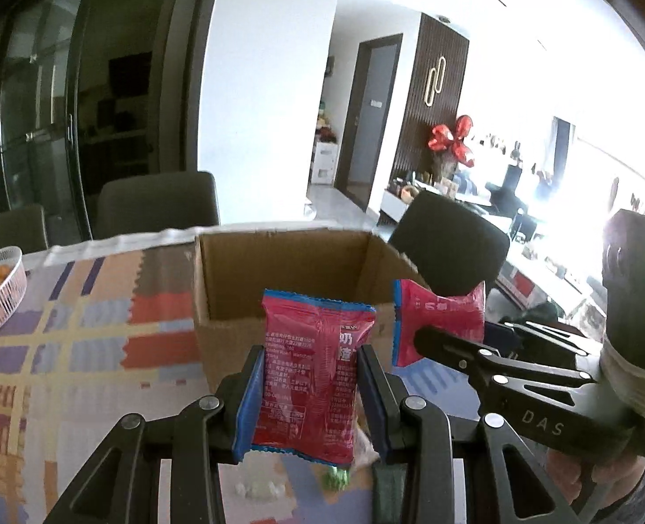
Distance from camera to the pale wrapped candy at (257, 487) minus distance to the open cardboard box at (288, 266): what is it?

-0.158 m.

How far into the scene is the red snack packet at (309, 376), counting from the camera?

0.107 m.

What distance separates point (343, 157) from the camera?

3.492 m.

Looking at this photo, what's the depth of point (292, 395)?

0.103 m.

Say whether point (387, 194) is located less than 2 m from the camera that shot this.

Nope.

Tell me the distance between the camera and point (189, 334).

0.348 m.

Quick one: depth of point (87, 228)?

1.141 m.

